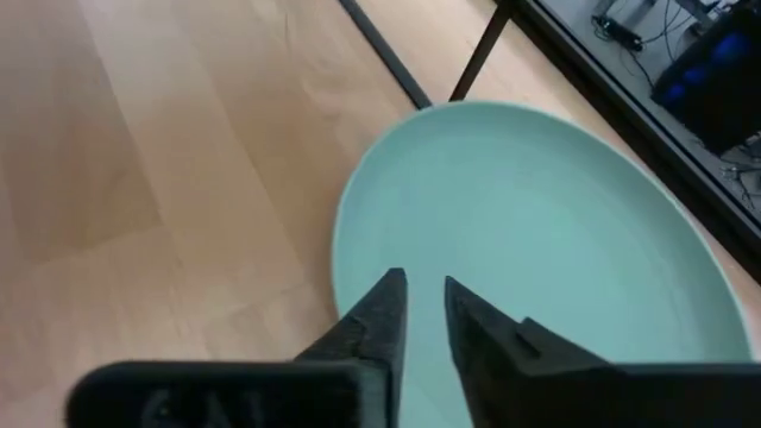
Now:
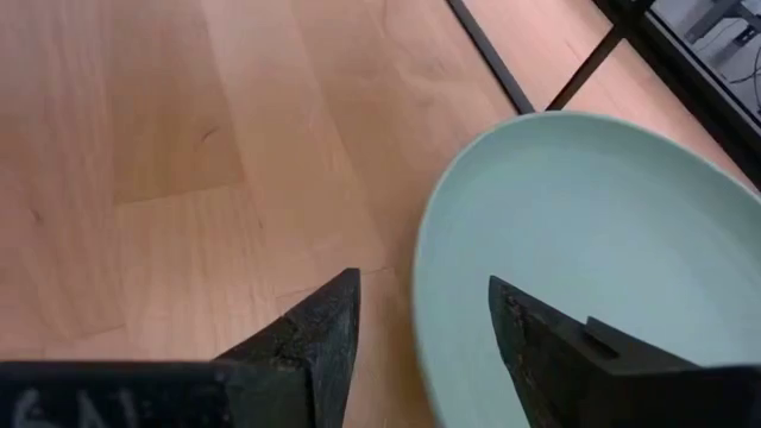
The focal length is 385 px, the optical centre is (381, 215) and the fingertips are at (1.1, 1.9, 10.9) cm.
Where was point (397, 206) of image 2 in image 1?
[310, 218]
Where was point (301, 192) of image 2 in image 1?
[217, 222]
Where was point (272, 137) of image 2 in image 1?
[183, 171]
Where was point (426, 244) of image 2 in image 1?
[340, 251]
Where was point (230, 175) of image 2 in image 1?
[145, 218]
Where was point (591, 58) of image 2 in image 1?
[482, 43]
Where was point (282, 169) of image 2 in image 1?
[196, 203]
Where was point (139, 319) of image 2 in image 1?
[68, 373]
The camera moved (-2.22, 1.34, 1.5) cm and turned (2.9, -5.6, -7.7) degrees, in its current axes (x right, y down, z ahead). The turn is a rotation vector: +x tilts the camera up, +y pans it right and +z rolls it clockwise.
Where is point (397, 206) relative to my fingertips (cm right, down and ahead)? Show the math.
In image 1: (310, 218)
Lens distortion: small
Corrected for the turn = (310, 218) rotated by (-2.9, 5.6, 7.7) degrees = (347, 230)
Shift in x = 347 - 397 = -50 px
Pixels from centre = 347 - 381 = -34 px
Depth = (focal length * move right - pixels from centre * move ahead) / shift = (385 * (-2.22) - (-34) * 1.5) / (-50) = (-854.7 - (-51)) / (-50) = -803.7 / (-50) = 16.1 cm
Right of the camera = (x - centre x) * depth / focal length = (397 - 381) * 16.1 / 385 = 0.7 cm
Down from the camera = (y - centre y) * depth / focal length = (206 - 215) * 16.1 / 385 = -0.4 cm
Offset = (right, down, depth) - fingertips = (0.7, -0.4, 16.1) - (1.1, 1.9, 10.9) = (-0.4, -2.3, 5.2) cm
Is that point where the fingertips would close? no
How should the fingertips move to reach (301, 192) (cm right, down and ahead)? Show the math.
In image 1: (217, 222)
Lens distortion: small
Corrected for the turn = (217, 222) rotated by (-2.9, 5.6, 7.7) degrees = (259, 222)
Shift in x = 259 - 301 = -42 px
Pixels from centre = 259 - 381 = -122 px
Depth = (focal length * move right - pixels from centre * move ahead) / shift = (385 * (-2.22) - (-122) * 1.5) / (-42) = (-854.7 - (-183)) / (-42) = -671.7 / (-42) = 16.0 cm
Right of the camera = (x - centre x) * depth / focal length = (301 - 381) * 16.0 / 385 = -3.3 cm
Down from the camera = (y - centre y) * depth / focal length = (192 - 215) * 16.0 / 385 = -1.0 cm
Offset = (right, down, depth) - fingertips = (-3.3, -1.0, 16.0) - (1.1, 1.9, 10.9) = (-4.4, -2.9, 5.1) cm
Is that point where the fingertips would close? no
